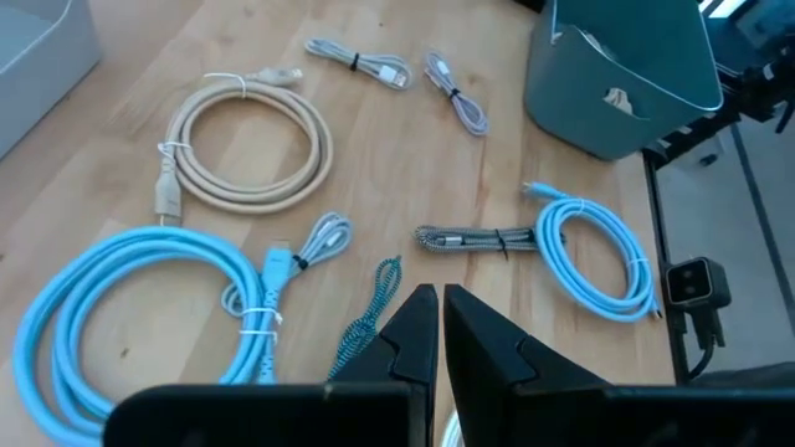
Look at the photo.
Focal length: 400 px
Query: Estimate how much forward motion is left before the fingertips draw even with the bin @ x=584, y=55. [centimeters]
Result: 34.0 centimeters or so.
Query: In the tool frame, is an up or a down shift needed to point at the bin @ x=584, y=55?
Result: Shift up.
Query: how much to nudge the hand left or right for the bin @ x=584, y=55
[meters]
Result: Estimate: 0.173 meters right.
